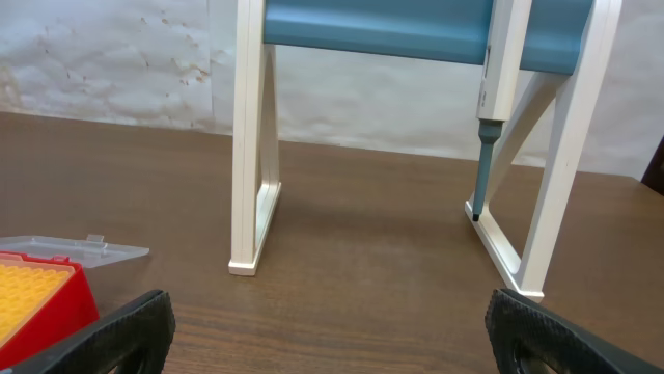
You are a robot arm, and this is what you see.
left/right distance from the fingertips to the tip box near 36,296 Left: 7.9 in
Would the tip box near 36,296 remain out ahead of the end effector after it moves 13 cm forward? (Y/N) N
